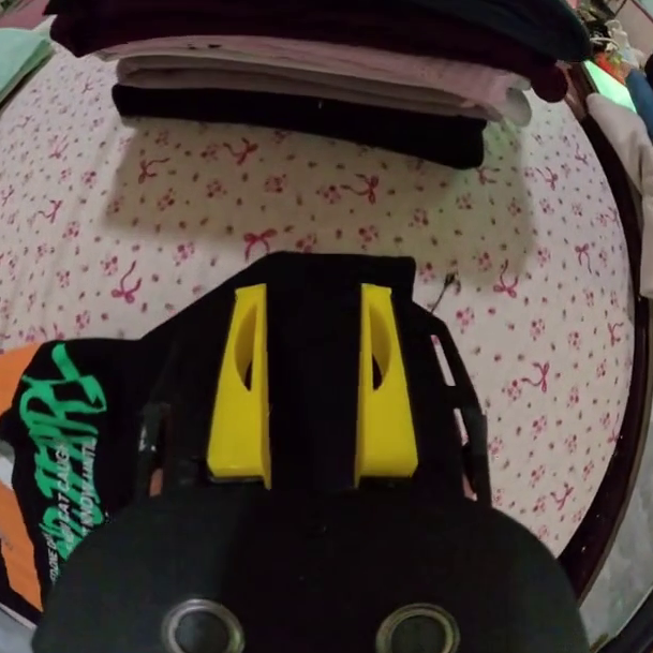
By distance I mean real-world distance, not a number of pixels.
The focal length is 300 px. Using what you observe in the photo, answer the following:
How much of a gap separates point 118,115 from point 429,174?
310 millimetres

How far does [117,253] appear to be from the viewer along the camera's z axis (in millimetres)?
196

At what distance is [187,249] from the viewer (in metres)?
0.20

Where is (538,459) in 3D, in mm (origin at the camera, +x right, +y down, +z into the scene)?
(175, 113, 204)

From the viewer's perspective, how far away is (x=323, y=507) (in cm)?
5.1

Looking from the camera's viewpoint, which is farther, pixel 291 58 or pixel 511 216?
pixel 511 216

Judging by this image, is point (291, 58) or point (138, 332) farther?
point (138, 332)

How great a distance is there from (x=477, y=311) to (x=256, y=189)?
0.628 feet

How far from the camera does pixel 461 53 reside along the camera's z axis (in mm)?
108

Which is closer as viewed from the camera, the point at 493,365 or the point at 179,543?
the point at 179,543

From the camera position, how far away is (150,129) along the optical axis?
210 mm

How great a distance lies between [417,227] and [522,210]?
0.363ft

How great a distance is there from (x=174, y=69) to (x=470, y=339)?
1.000 ft

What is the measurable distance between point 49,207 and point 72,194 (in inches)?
1.19

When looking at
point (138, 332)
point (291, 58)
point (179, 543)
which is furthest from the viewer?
point (138, 332)

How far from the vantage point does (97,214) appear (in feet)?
0.65

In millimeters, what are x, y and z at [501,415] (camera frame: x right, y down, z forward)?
(133, 70, 205)

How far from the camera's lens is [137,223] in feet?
0.66

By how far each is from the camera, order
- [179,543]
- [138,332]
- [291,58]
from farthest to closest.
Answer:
[138,332] → [291,58] → [179,543]

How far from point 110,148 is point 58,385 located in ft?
0.71

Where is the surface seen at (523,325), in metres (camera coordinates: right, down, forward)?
(0.158, 0.003, 0.213)

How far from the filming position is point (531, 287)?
21.7 cm

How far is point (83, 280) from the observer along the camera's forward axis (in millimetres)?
192
